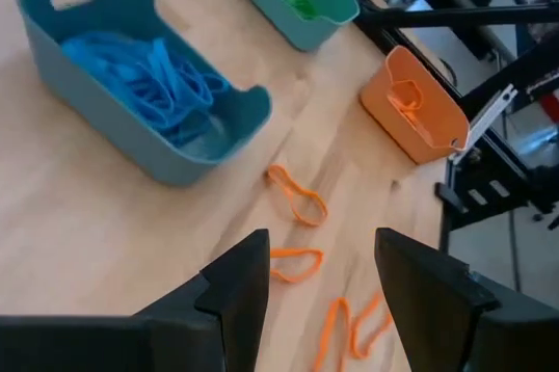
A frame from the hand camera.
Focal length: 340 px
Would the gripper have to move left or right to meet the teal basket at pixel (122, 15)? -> Left, judging by the image.
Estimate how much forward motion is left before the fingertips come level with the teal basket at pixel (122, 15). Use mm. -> 194 millimeters more.
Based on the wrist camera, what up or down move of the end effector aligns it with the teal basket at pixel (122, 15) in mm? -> The teal basket at pixel (122, 15) is 94 millimeters up.
